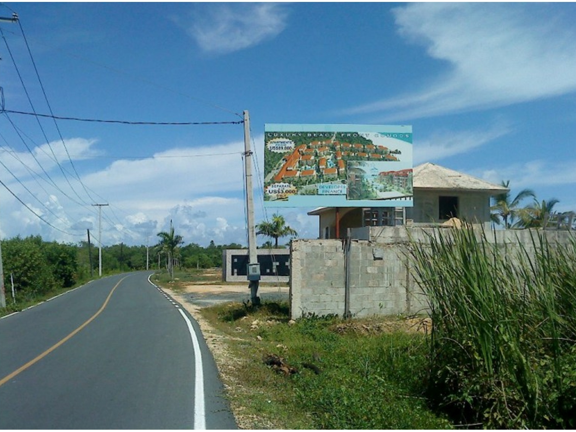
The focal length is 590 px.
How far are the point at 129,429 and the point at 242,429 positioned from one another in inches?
53.5

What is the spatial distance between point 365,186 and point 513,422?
50.8 ft

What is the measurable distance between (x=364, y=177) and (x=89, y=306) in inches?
593

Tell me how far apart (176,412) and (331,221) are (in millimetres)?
22909

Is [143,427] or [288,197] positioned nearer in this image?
[143,427]

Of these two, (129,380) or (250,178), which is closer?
(129,380)

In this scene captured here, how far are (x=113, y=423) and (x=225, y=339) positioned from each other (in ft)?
28.3

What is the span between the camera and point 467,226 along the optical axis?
8.33 metres

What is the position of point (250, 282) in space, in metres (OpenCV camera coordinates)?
(-1.40, 2.46, 21.91)

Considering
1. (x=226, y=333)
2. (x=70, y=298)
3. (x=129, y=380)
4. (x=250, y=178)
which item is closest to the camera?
(x=129, y=380)

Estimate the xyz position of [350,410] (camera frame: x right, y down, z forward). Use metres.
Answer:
(0.85, 2.62, 7.93)

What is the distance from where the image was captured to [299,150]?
2184 centimetres

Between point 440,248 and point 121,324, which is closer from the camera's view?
point 440,248

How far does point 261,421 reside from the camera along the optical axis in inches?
302

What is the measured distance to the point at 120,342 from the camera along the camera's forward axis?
15.0 metres

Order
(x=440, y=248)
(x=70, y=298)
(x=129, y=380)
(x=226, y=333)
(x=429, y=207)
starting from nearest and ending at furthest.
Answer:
(x=440, y=248), (x=129, y=380), (x=226, y=333), (x=429, y=207), (x=70, y=298)

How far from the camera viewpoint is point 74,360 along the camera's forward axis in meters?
12.3

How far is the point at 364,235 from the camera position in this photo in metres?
18.1

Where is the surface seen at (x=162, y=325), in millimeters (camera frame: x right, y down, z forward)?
(-4022, 3526, 18966)

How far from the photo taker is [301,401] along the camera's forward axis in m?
8.63

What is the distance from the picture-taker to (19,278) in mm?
43363

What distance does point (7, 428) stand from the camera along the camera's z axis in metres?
7.26

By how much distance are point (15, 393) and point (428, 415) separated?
6225 millimetres
